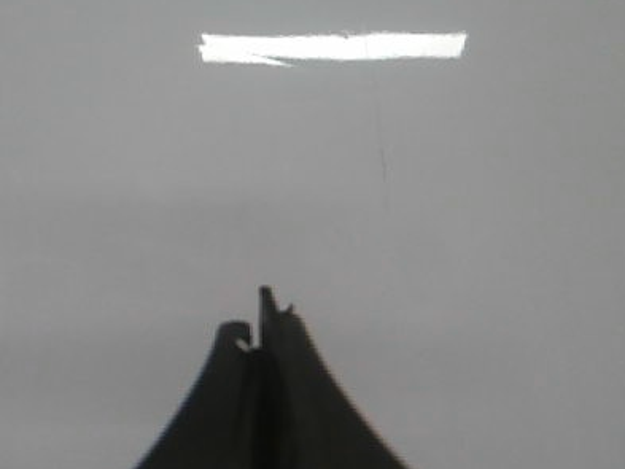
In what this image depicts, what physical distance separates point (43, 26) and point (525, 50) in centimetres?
21.5

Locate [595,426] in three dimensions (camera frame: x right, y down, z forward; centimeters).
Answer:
(12.6, 8.5, 37.5)

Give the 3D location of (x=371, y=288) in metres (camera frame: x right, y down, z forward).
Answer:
(0.026, 0.024, 0.360)

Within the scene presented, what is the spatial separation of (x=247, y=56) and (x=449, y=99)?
92mm

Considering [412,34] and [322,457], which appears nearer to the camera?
[322,457]

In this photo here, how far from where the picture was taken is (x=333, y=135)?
350mm

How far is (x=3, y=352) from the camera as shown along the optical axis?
0.356 meters

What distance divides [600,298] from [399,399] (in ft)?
0.328

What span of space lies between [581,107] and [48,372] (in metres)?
0.267

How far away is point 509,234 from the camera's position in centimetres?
36.0

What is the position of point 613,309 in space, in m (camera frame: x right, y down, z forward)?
(0.133, 0.032, 0.368)

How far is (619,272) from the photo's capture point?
36.5cm

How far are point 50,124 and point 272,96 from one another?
0.102 meters

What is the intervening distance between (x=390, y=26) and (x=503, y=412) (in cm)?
18.1

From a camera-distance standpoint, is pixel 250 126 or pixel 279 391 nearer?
pixel 279 391

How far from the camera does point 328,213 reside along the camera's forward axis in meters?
0.354

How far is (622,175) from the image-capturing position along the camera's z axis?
0.359m

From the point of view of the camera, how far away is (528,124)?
0.353 m

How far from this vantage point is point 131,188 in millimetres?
348

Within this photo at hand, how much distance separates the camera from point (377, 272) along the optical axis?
1.178 feet
